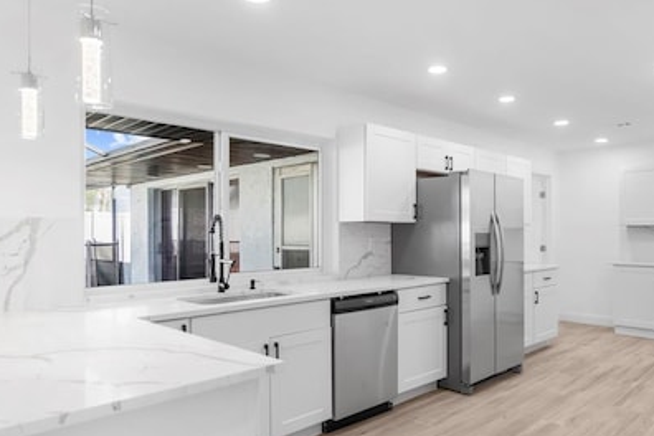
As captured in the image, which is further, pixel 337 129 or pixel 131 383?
pixel 337 129

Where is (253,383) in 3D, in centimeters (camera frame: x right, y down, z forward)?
(-20, 47, 146)

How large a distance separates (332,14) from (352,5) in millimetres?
150

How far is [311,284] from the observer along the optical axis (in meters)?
3.78

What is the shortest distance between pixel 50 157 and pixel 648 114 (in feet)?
16.7

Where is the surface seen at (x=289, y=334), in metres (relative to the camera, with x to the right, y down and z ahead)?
(-0.21, 0.71, 3.12)

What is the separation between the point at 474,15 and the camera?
272 centimetres

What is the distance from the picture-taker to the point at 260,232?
4084 millimetres

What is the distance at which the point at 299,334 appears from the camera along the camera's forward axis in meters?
3.17

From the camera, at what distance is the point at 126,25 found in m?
3.01

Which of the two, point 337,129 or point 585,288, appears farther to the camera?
point 585,288

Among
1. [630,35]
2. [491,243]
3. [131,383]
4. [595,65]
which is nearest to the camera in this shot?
[131,383]

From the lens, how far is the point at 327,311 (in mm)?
3324

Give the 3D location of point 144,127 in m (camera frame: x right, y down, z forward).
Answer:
(-1.17, -0.59, 3.50)

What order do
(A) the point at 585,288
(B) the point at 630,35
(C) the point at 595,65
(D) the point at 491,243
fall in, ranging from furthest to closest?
(A) the point at 585,288 > (D) the point at 491,243 > (C) the point at 595,65 > (B) the point at 630,35

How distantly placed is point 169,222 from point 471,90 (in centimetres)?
260

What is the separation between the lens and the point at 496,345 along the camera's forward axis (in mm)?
4205

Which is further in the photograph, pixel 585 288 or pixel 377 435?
pixel 585 288

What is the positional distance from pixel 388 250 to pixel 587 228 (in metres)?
3.86

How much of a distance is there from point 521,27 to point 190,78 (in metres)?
2.07

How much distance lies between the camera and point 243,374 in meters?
1.36

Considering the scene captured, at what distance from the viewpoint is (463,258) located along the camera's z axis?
396 cm

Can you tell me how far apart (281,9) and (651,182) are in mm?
5484
